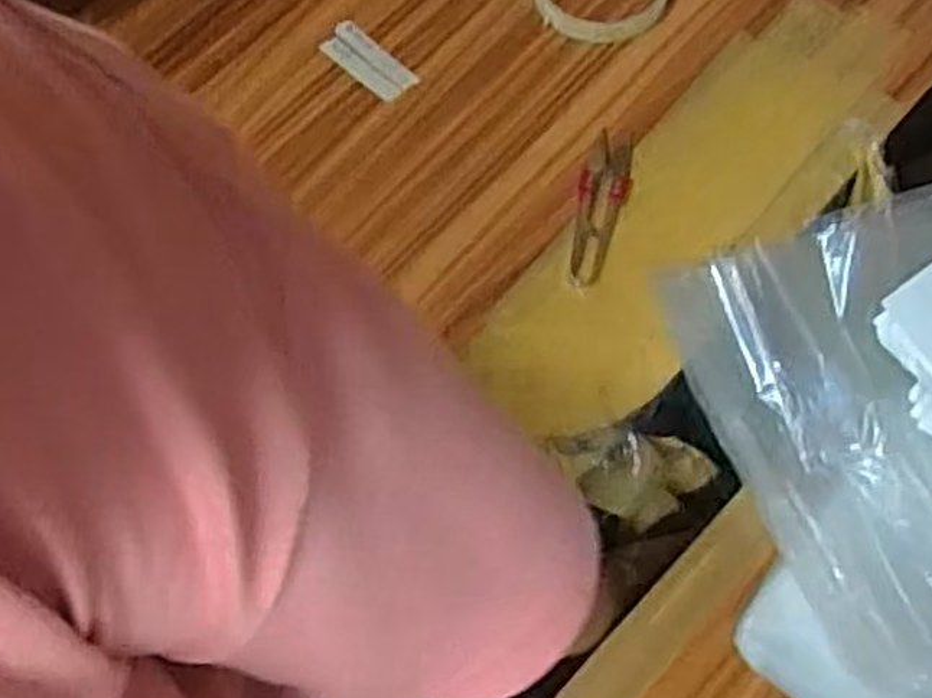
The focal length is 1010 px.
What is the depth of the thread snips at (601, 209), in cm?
57.2
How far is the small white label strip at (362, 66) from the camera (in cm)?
61.3
